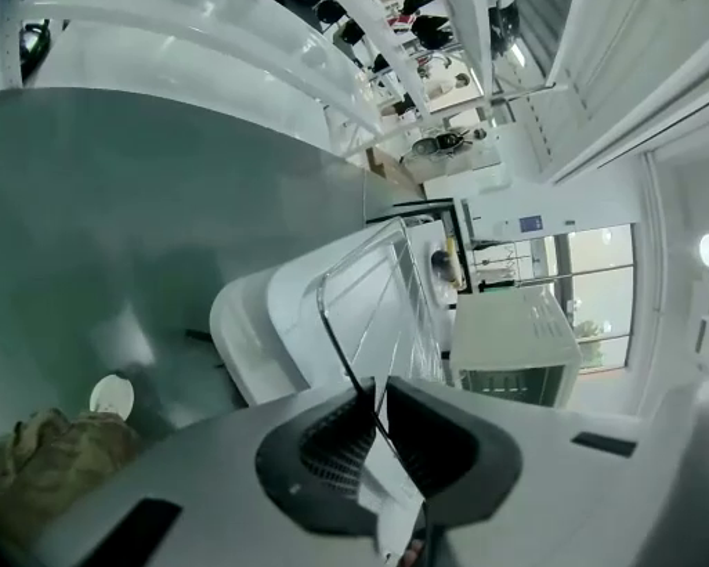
[request] distance from camera to point column 286, row 293?
[reply] 107 millimeters from the camera.
[request] Looking at this photo, is point column 249, row 375 or point column 502, row 141 farther from where the picture was taken?
[reply] Point column 502, row 141, it's more distant.
[request] point column 296, row 372 or point column 365, row 187 nearer to camera
[reply] The closer one is point column 296, row 372.
[request] Estimate the camera's range to point column 427, row 234.
[reply] The depth is 451 millimeters.
[request] Please estimate how far point column 427, row 234 lies from point column 286, row 293.
[reply] It's about 416 millimeters.
[request] how far away is point column 561, row 184 from the camera in this shot
[reply] The depth is 2667 millimeters.
